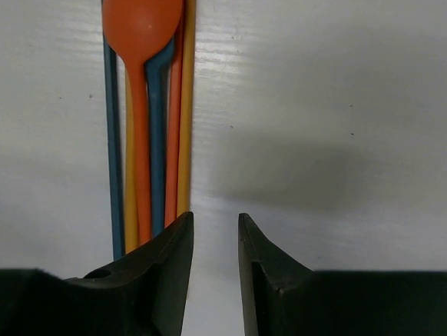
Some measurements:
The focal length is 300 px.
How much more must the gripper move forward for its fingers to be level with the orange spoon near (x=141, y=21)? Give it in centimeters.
5.8 centimetres.
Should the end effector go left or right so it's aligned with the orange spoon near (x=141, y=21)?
Left.
